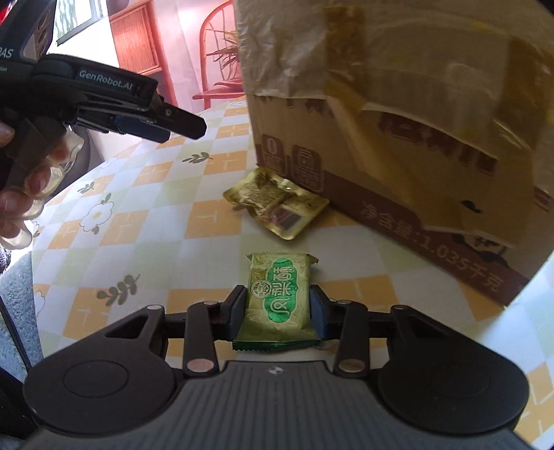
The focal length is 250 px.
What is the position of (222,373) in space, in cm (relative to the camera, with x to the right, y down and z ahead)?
(-1.3, 3.5, 5.4)

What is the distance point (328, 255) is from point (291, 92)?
0.13 m

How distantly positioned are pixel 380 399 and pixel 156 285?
0.622ft

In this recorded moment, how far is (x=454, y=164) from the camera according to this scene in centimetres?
12.1

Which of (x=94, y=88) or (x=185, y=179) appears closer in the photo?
(x=94, y=88)

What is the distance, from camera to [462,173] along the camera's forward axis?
12.0 cm

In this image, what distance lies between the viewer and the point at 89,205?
29.8 cm

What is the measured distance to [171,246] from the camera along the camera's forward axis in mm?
222

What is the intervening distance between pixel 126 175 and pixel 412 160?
0.37 m

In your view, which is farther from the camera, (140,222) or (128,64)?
(128,64)

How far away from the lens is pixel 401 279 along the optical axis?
6.74 inches

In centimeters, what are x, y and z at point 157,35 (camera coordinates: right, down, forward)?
(-40.8, -66.3, 63.5)

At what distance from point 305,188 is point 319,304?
15.6 cm

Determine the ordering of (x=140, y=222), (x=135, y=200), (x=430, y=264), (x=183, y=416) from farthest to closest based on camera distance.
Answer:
(x=135, y=200)
(x=140, y=222)
(x=430, y=264)
(x=183, y=416)

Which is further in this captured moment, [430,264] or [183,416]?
[430,264]

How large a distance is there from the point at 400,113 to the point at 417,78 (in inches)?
0.99

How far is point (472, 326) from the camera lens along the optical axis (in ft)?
0.43

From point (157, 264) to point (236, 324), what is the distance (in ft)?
0.45

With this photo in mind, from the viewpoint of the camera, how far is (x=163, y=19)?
0.60 metres

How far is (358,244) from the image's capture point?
0.658ft

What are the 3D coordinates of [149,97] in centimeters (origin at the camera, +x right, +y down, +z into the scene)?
(-7.0, -7.2, 11.8)

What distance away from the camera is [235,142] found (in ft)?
1.20

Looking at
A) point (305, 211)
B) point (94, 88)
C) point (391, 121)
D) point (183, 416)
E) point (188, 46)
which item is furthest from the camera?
point (188, 46)
